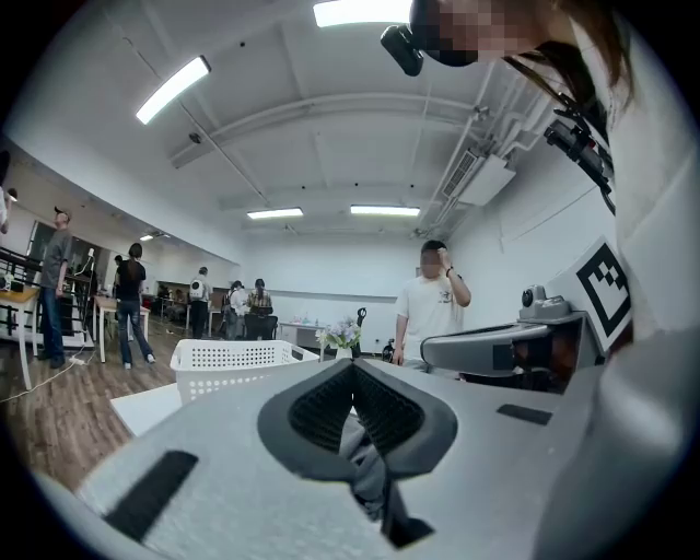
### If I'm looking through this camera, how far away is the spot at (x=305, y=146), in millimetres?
2148 millimetres or so.

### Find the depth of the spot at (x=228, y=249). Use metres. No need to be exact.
That's 3.84 metres.

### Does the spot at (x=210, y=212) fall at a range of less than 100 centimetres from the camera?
nope

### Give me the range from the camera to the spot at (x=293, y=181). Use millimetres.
Its depth is about 2922 millimetres.

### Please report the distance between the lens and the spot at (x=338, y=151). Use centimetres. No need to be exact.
225 centimetres from the camera.

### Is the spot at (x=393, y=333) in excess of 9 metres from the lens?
nope

